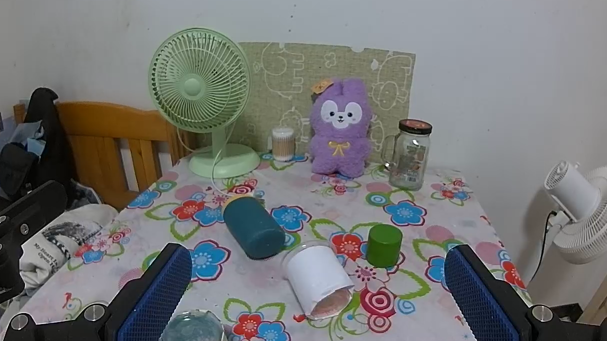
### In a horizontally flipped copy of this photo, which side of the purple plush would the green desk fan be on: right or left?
Right

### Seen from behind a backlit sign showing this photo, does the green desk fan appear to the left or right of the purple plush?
Right

